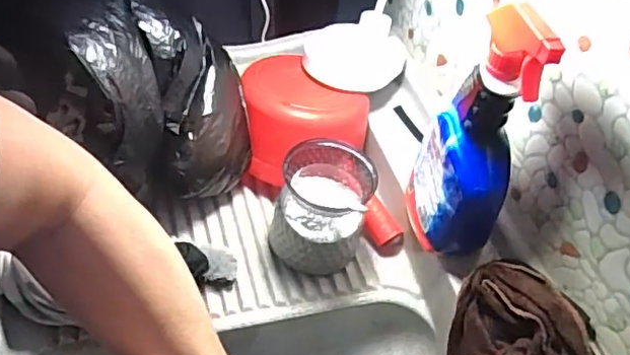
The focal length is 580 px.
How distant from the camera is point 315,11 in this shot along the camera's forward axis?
81.3 cm

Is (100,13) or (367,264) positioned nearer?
(100,13)

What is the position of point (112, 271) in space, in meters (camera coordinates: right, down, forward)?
(-0.119, 0.055, 0.336)

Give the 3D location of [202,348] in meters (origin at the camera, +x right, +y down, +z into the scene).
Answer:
(-0.069, 0.105, 0.349)

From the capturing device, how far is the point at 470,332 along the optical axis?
577 mm

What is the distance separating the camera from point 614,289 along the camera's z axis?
498 mm

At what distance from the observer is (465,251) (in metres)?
0.610

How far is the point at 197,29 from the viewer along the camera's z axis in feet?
2.096

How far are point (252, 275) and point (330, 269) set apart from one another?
91 millimetres

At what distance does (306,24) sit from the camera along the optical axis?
2.723 ft

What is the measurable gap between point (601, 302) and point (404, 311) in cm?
22.7

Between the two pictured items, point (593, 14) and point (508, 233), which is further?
point (508, 233)

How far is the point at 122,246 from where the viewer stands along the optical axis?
0.338 m

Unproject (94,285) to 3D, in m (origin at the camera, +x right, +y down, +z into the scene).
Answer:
(-0.130, 0.064, 0.338)

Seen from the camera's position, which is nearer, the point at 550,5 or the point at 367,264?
the point at 550,5

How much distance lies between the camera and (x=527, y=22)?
0.450m

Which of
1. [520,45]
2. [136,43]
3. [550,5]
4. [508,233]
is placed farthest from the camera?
[508,233]

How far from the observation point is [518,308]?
54.2 cm

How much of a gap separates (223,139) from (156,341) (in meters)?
0.324

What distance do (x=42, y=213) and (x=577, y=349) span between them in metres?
0.456

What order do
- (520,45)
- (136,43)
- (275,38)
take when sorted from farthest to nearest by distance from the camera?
1. (275,38)
2. (136,43)
3. (520,45)

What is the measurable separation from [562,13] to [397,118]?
309 millimetres

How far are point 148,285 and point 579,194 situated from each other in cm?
38.7
